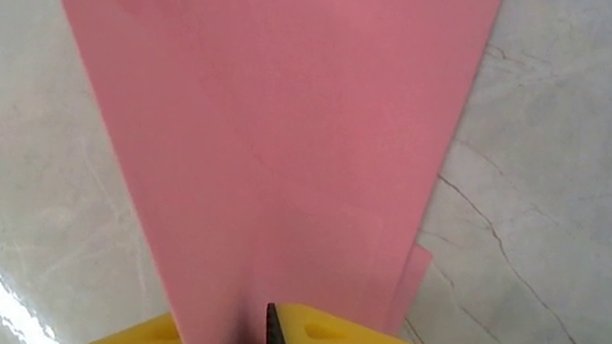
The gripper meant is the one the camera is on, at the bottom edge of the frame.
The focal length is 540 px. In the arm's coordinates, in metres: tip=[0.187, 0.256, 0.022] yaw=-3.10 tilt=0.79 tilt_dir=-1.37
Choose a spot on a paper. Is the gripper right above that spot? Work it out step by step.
Paper: at (283, 29)
Spot straight below the gripper: (244, 331)
Gap right in the image ≈ 0.009 m
Gap up in the image ≈ 0.064 m
Image right, in the arm's axes = (cos(yaw), sin(yaw)) = (cos(-3.10), sin(-3.10)) = (-0.999, -0.042)
Image up, in the arm's axes = (-sin(yaw), cos(yaw)) = (0.042, -0.999)
Move = gap right × image right + gap up × image up = 0.009 × (-0.999, -0.042) + 0.064 × (0.042, -0.999) = (-0.006, -0.064) m
Target = tip + move = (0.187, 0.256) + (-0.006, -0.064) = (0.181, 0.192) m
Distance to move = √((-0.006)² + (-0.064)²) = 0.064 m
Lined up (within 0.02 m)? 0.064 ≥ 0.02, so no
